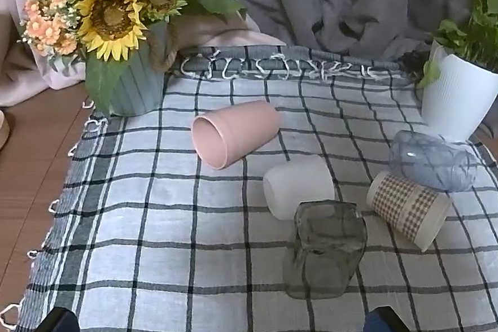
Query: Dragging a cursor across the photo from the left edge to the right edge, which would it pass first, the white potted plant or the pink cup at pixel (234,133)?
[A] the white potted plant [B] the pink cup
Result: B
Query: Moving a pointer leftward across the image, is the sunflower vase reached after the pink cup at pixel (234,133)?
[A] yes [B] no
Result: A
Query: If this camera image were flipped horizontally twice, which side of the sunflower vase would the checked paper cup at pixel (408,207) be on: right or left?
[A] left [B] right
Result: B
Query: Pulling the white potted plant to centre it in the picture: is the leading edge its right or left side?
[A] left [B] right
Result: A
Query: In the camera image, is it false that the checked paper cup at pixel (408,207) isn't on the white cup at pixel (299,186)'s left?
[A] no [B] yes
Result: A
